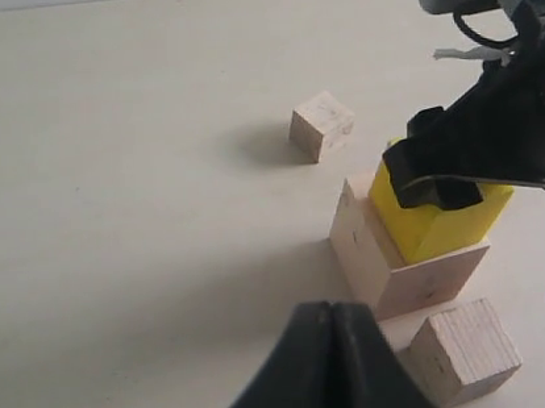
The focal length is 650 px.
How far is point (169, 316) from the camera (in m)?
0.461
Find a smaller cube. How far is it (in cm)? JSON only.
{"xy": [465, 352], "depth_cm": 41.7}
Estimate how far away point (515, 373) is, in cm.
47.5
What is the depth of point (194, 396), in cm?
42.9
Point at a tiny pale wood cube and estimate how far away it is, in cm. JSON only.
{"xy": [321, 127], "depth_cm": 54.7}
